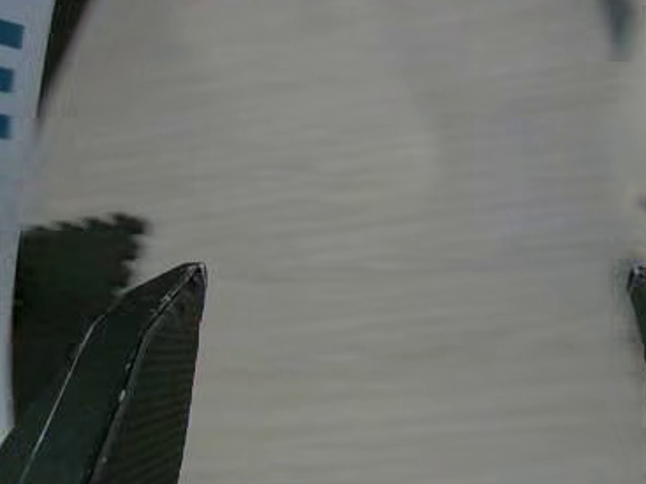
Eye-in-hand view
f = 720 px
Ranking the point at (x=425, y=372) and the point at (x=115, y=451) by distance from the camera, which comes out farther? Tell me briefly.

the point at (x=425, y=372)

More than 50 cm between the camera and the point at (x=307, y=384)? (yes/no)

yes

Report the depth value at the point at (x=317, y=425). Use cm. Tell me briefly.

88.2 cm, roughly.

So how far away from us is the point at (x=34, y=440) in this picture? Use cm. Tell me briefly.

Around 7.4 cm.

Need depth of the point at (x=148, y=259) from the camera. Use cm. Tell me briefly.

I'd say 113.6 cm.

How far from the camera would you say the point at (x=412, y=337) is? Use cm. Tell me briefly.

About 91.1 cm from the camera.

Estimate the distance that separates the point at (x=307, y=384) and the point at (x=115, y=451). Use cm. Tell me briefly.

~85.3 cm

